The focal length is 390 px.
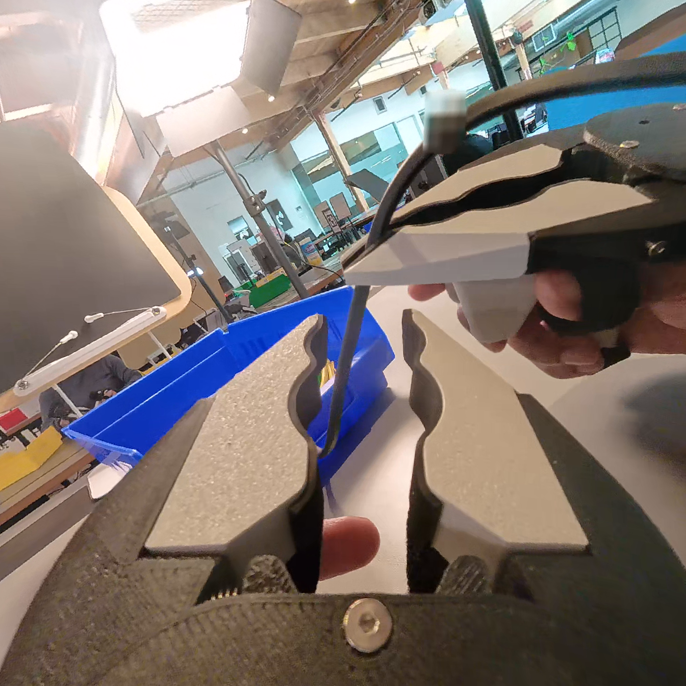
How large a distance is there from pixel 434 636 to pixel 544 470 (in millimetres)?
39

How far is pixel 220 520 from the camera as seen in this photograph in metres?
0.067

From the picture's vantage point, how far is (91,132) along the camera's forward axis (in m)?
3.857

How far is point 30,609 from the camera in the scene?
57 millimetres

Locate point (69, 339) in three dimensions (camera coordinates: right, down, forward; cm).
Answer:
(-38.2, -0.3, 58.6)

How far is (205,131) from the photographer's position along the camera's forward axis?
2.603ft

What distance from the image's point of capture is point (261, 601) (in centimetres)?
5.2

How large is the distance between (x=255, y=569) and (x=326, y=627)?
0.015m

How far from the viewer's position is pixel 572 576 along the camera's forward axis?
2.19 inches

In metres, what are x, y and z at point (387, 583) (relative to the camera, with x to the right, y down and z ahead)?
(0.023, 0.119, 0.188)

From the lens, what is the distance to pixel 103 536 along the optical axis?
0.066m

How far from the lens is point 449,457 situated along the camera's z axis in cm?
7.6

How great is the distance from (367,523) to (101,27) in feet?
12.132

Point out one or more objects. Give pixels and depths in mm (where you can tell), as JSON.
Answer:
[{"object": "blue bin", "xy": [182, 392], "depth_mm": 511}, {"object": "grey table", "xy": [660, 473], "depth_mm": 165}, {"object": "black cable", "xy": [344, 367]}]

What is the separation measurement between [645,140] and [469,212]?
2.86 inches
